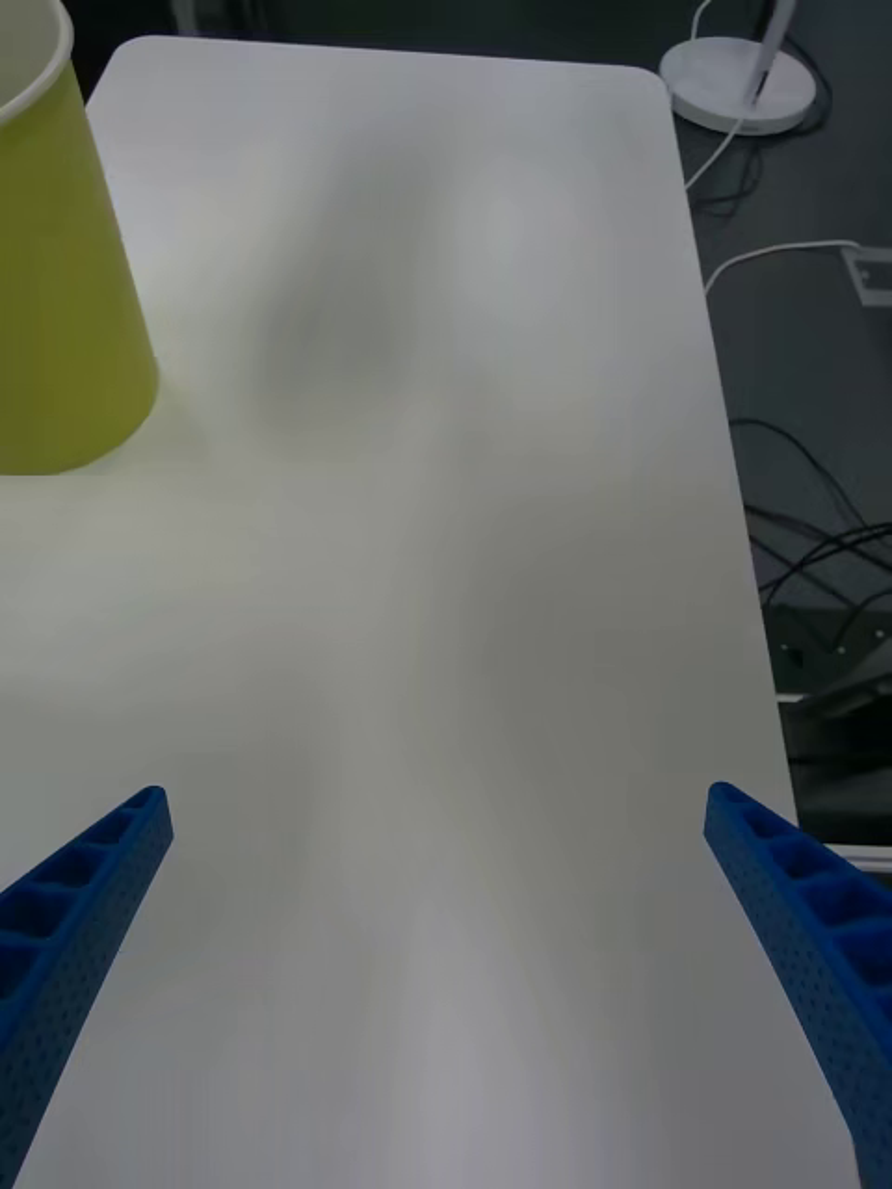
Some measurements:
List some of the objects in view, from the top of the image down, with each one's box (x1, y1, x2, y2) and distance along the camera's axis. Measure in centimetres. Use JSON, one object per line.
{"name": "yellow-green paper cup", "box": [0, 0, 158, 474], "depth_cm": 45.8}
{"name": "black cable", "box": [784, 33, 834, 139], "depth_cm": 246.9}
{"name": "white lamp base", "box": [660, 37, 816, 136], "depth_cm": 219.3}
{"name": "black cable", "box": [691, 137, 764, 221], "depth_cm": 203.8}
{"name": "black cable", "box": [728, 418, 870, 528], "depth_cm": 156.0}
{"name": "black cable", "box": [760, 522, 892, 609], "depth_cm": 147.7}

